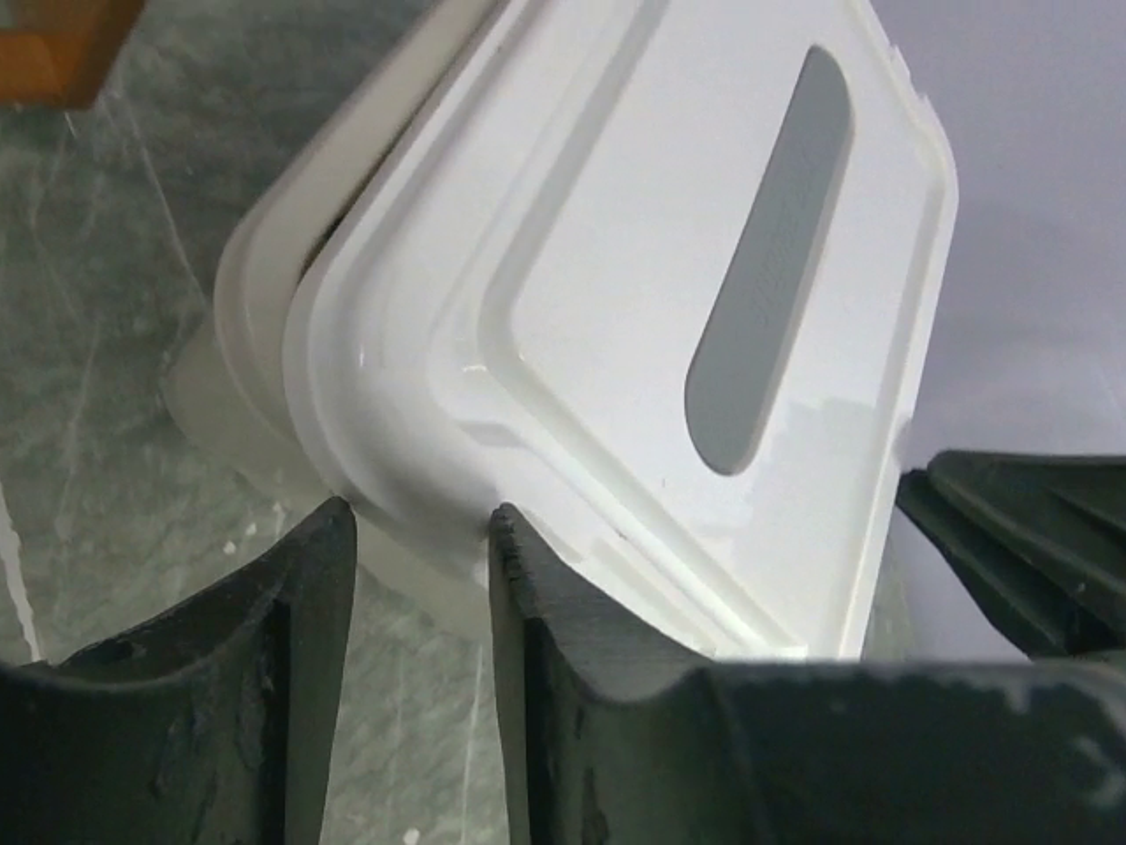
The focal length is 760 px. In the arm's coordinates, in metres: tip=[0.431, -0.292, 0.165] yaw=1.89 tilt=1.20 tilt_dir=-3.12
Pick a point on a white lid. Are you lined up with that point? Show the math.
White lid: pixel (664, 148)
Going straight down, the gripper lands at: (404, 518)
Offset right in the picture ≈ 0.073 m
Offset up in the picture ≈ 0.104 m
Picture right, in the arm's axes = (cos(yaw), sin(yaw)) = (cos(1.89), sin(1.89)) = (-0.314, 0.949)
Picture up, in the arm's axes = (-sin(yaw), cos(yaw)) = (-0.949, -0.314)
Move = offset right × picture right + offset up × picture up = 0.073 × (-0.314, 0.949) + 0.104 × (-0.949, -0.314) = (-0.122, 0.037) m
Goal = tip + move = (0.431, -0.292) + (-0.122, 0.037) = (0.309, -0.255) m
Length of the move = √((-0.122)² + 0.037²) = 0.127 m
Lined up (within 0.02 m)? 0.127 ≥ 0.02, so no
